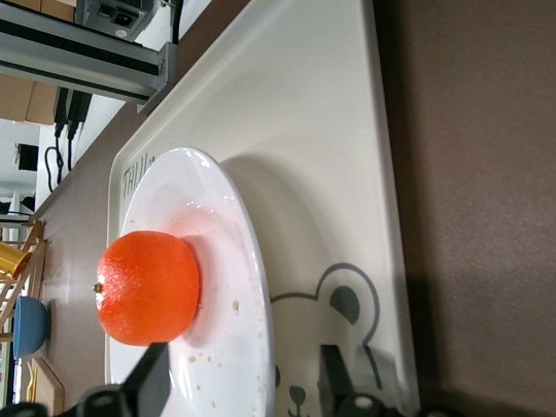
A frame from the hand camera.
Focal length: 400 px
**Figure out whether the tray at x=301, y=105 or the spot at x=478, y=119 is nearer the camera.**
the spot at x=478, y=119

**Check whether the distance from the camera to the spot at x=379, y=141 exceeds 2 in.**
yes

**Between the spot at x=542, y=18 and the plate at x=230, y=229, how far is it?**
~6.6 in

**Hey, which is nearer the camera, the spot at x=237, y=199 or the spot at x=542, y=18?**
the spot at x=542, y=18

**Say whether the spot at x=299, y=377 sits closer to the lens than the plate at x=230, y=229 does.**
yes

